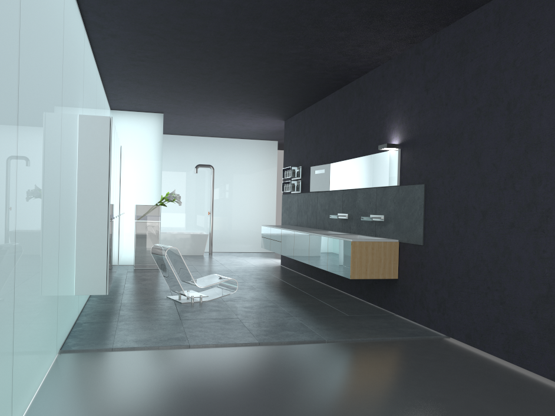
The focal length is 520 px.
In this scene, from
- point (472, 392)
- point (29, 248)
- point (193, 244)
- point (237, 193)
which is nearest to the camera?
point (29, 248)

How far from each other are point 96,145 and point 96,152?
3.7 inches

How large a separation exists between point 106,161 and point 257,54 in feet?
9.42

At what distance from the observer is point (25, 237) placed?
3548 millimetres

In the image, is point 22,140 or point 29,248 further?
point 29,248

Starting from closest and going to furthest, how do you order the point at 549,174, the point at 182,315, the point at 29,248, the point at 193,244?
the point at 29,248
the point at 549,174
the point at 182,315
the point at 193,244

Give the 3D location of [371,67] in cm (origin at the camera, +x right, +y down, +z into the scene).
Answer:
(150, -225, 841)

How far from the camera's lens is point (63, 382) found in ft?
14.2

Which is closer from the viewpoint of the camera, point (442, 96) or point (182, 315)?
point (442, 96)

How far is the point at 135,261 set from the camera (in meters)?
12.0

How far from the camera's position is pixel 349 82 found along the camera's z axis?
9406mm

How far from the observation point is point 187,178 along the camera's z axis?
55.4ft

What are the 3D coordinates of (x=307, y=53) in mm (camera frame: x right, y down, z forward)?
(448, -2278, 7762)

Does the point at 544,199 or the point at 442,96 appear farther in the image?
the point at 442,96

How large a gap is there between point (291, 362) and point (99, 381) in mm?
1796

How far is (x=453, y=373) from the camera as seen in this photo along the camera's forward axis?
4905 mm

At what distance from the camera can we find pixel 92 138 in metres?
6.41

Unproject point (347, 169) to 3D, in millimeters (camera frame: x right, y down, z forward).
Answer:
(1257, -678, 9361)

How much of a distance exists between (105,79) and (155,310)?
4654 mm

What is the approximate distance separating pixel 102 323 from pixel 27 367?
2805 millimetres

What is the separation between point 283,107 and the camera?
1188 cm

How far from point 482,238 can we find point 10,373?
4.67m

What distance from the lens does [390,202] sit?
25.5ft
